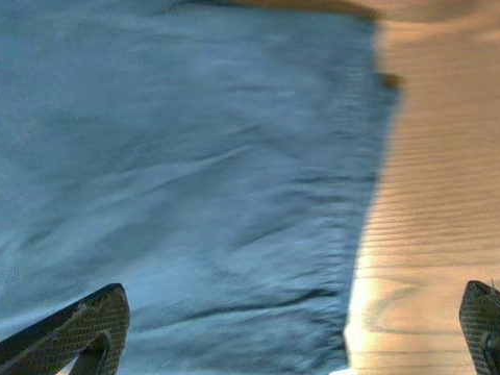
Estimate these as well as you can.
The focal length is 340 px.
am i left of the navy cloth at x=170, y=156 -> No
Robot, how far forward along the tool axis is the navy cloth at x=170, y=156 from your fingertips, in m? No need to be exact. Answer in a sentence. -> The remaining forward travel before the fingers are even with the navy cloth at x=170, y=156 is 0.15 meters.
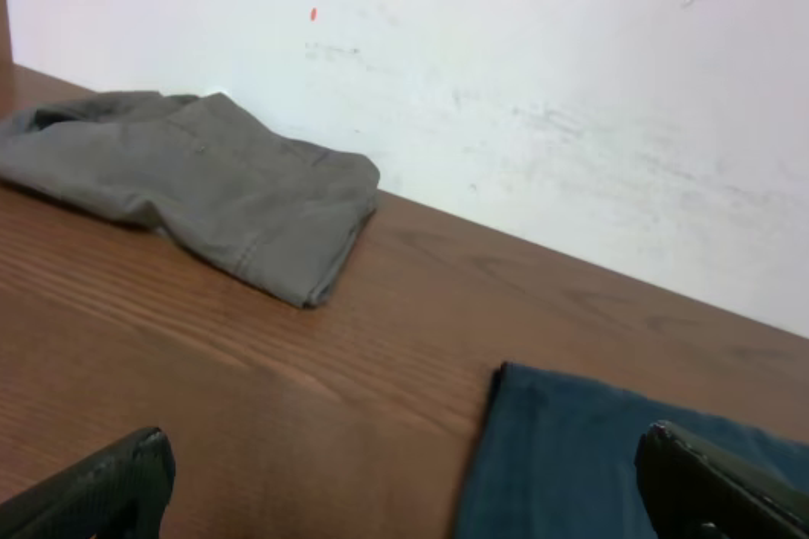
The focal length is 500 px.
am i left of the blue cloth at x=603, y=474 -> Yes
Robot, how far forward along the tool axis is the blue cloth at x=603, y=474 from your fingertips, in m? No need to be exact. Answer in a sentence. -> The remaining forward travel before the fingers are even with the blue cloth at x=603, y=474 is 0.17 meters.
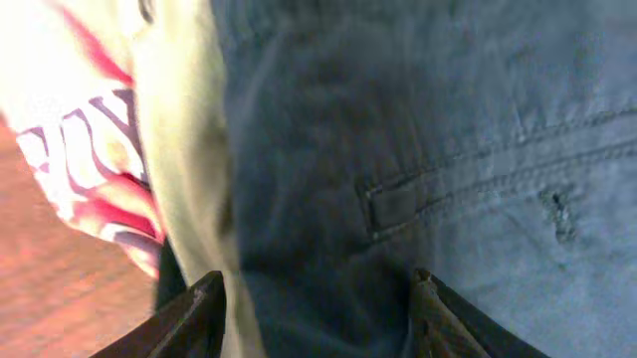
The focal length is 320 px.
am i left of the navy shorts at x=428, y=149 -> Yes
Robot, how far forward along the tool axis is the navy shorts at x=428, y=149 from your fingertips, in m? No need to be exact. Answer in a sentence. -> The remaining forward travel before the fingers are even with the navy shorts at x=428, y=149 is 0.03 meters.
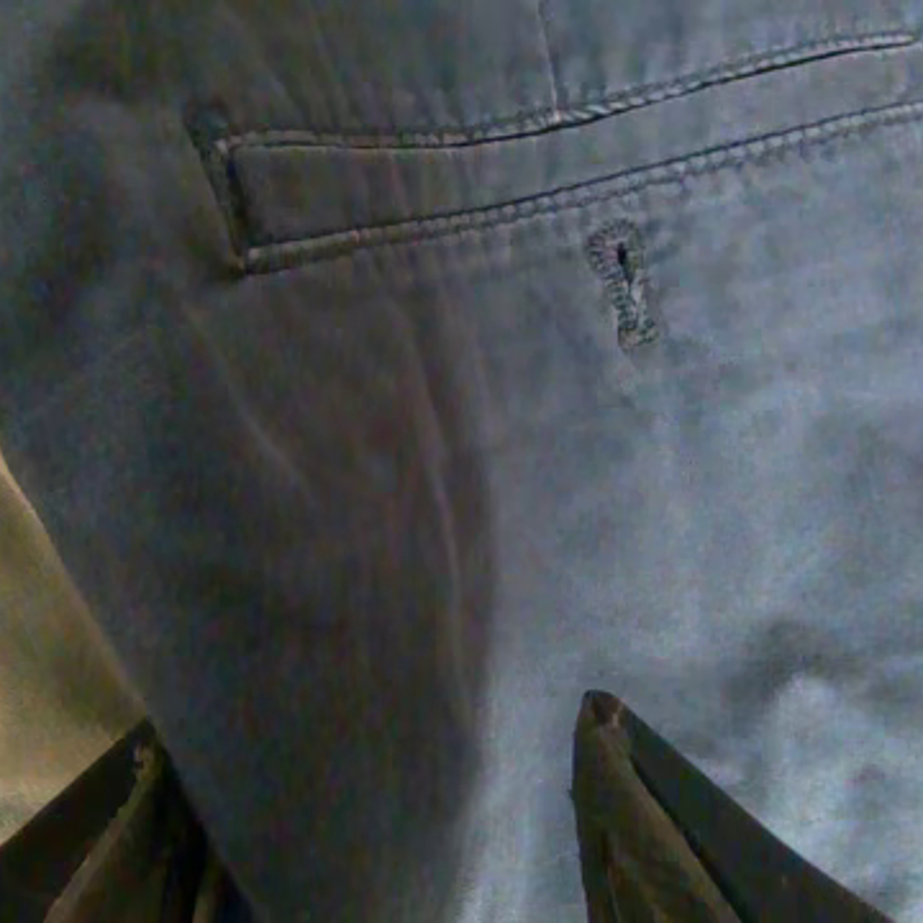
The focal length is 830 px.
am i left of the navy shorts at x=547, y=462 -> Yes
Robot, how far forward along the tool axis is the navy shorts at x=547, y=462 from your fingertips, in m? No need to be exact. Answer in a sentence. -> The remaining forward travel before the fingers are even with the navy shorts at x=547, y=462 is 0.04 meters.
